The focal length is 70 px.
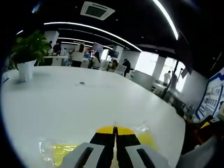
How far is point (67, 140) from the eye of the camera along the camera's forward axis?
11.6 cm

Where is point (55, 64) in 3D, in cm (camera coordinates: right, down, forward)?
(-227.7, -103.8, 194.8)

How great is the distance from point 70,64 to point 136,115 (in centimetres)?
295.3

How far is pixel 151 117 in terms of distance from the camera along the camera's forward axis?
12.38 inches

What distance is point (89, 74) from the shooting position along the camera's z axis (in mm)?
662

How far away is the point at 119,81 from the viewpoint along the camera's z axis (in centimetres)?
74.4

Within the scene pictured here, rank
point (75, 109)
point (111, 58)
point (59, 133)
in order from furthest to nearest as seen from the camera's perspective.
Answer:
point (111, 58) → point (75, 109) → point (59, 133)

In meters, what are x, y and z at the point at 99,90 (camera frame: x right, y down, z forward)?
(-0.095, -0.009, 0.423)

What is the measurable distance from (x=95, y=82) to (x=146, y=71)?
4.93 m

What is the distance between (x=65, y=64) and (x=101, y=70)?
97.03 inches

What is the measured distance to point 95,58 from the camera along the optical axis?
8.161 feet

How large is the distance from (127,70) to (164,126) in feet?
10.92

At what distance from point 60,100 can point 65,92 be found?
0.211ft

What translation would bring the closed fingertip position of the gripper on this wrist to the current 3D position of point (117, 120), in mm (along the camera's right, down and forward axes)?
(9, 48, 119)

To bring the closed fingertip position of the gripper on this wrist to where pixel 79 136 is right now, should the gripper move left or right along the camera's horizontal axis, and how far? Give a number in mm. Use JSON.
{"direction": "left", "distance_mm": 87}

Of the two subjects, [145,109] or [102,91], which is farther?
[102,91]

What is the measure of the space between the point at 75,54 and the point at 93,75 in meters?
1.95

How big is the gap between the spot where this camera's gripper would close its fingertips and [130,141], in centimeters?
6.4

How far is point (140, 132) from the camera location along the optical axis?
209mm

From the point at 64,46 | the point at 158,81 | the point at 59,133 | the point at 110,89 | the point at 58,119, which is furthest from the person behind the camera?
the point at 64,46

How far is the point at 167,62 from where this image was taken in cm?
354.9

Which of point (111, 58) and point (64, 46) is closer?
point (111, 58)

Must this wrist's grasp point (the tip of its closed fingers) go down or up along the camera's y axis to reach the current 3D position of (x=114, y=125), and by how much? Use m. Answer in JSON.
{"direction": "down", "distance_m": 0.054}

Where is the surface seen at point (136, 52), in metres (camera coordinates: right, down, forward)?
(1.615, -3.132, 5.139)

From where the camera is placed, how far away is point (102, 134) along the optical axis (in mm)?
76

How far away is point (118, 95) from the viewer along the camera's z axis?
17.02 inches

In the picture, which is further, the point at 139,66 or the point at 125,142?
the point at 139,66
